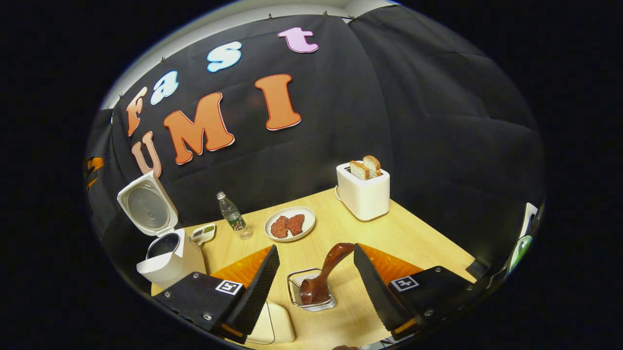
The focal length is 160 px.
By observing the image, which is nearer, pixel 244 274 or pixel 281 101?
pixel 244 274

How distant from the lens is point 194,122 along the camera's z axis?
20.83 inches

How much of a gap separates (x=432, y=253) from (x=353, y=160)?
2.051ft

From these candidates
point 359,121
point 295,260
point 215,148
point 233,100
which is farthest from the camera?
point 359,121

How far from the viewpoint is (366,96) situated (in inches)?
26.24

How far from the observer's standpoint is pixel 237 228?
502mm

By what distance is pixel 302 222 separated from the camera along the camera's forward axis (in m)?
0.542

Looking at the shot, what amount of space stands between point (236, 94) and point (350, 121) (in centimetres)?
56.3

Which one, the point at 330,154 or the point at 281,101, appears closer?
the point at 281,101

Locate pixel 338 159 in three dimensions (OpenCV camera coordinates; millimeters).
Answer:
(129, -110, 768)

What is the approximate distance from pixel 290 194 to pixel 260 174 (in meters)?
0.194

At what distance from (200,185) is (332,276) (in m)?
0.753

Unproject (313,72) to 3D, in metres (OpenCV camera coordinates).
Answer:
(0.002, -0.566, 0.575)

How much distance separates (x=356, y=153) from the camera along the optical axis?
2.543 feet

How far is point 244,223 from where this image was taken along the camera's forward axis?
527mm

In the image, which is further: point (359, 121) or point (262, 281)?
point (359, 121)

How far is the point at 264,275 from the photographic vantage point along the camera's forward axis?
0.302 feet

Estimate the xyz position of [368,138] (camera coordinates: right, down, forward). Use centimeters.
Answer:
(29.0, -23.6, 75.6)

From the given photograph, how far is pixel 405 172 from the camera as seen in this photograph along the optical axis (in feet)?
2.407

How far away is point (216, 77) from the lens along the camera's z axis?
46.9cm

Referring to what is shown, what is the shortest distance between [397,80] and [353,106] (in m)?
0.299

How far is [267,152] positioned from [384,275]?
688mm

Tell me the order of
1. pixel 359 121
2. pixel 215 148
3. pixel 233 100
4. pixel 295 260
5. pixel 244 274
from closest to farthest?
pixel 244 274, pixel 295 260, pixel 233 100, pixel 215 148, pixel 359 121
